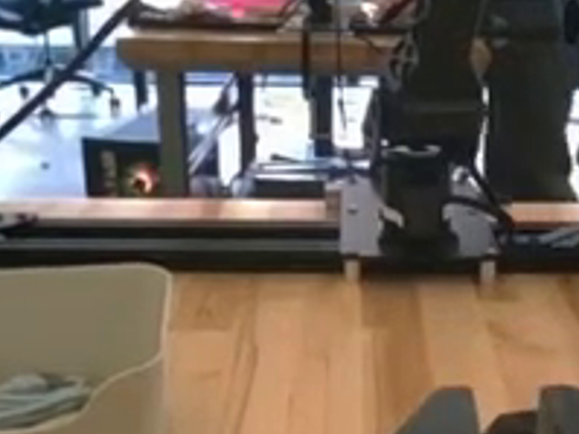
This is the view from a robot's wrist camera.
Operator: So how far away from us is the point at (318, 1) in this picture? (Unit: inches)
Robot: 77.5 inches
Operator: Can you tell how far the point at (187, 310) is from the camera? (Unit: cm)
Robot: 68.6 centimetres
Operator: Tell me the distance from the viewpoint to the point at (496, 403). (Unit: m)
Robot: 0.545 metres
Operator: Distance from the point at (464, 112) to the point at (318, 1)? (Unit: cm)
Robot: 132.8 centimetres
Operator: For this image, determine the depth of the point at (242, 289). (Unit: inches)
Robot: 28.3 inches
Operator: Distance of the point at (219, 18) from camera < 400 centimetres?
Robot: yep
